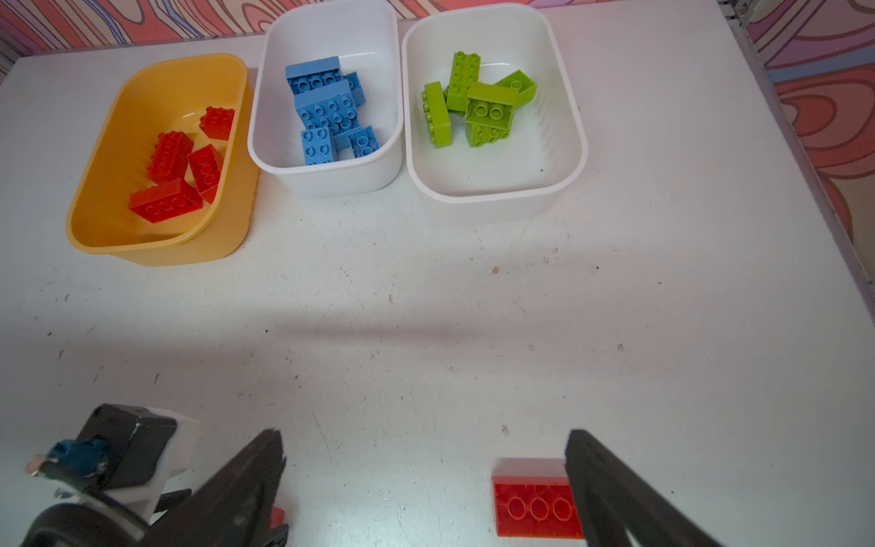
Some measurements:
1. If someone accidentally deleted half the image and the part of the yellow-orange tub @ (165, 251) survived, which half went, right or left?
right
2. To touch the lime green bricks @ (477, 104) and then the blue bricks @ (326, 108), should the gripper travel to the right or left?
left
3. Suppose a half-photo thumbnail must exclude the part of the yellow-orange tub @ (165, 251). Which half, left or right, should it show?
right
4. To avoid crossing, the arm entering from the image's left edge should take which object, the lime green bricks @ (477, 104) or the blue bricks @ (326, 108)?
the blue bricks
